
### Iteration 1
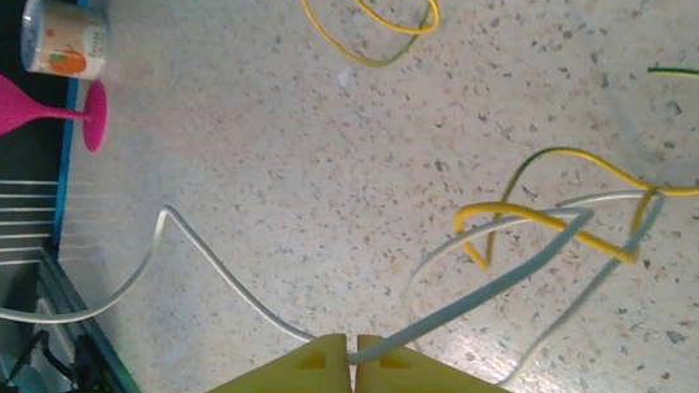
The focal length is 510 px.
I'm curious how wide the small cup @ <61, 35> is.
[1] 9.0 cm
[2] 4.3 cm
1

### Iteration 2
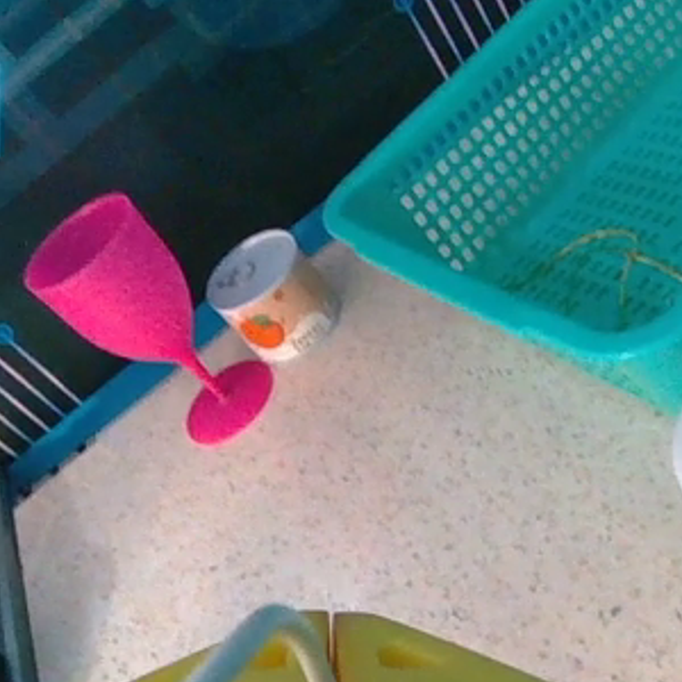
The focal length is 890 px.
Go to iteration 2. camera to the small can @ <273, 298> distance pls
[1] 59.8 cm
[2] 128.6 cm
1
